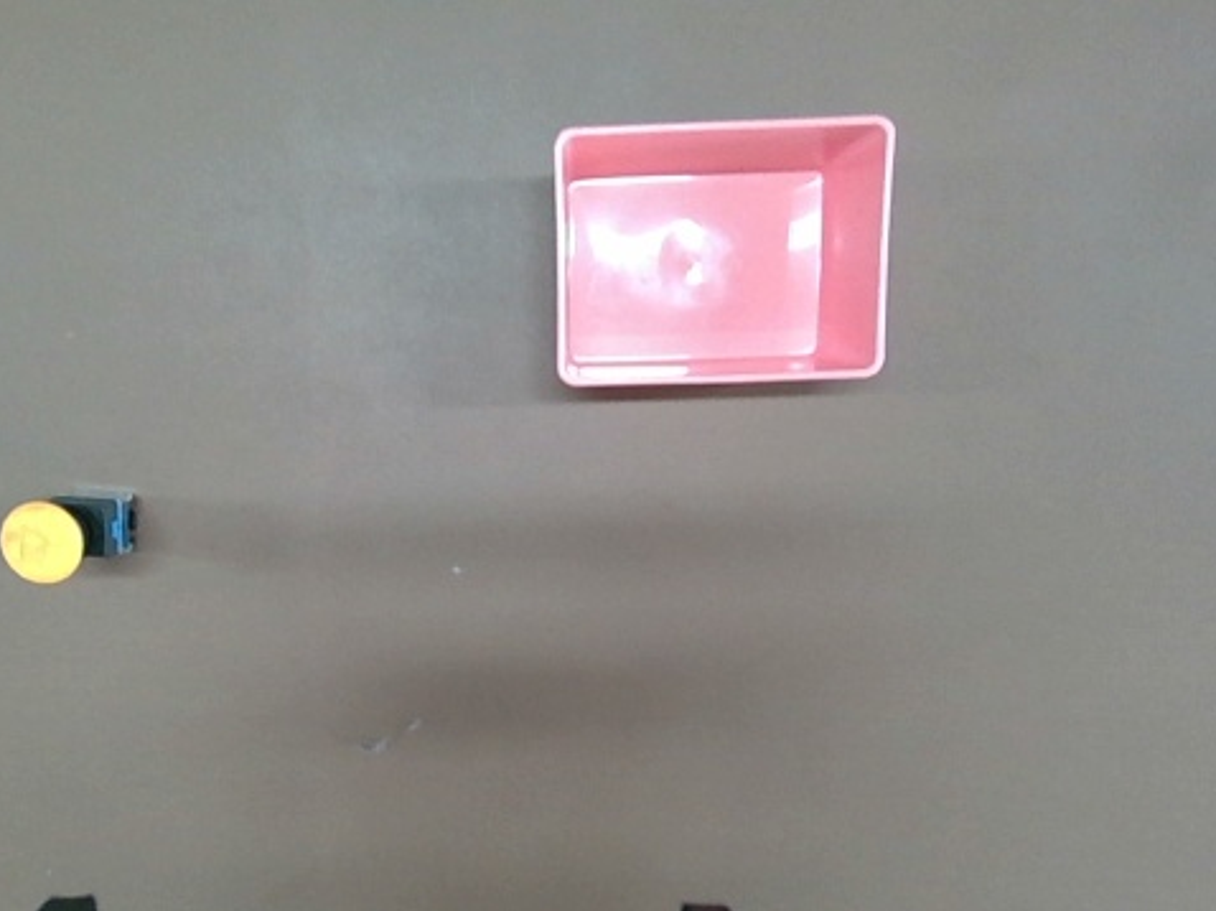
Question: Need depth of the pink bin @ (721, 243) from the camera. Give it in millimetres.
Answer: approximately 492 millimetres

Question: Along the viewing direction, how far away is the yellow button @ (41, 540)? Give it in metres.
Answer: approximately 0.457 metres

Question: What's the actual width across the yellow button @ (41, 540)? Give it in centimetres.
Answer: approximately 3.9 centimetres

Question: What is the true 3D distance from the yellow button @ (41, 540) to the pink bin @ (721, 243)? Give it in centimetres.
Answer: approximately 36.0 centimetres

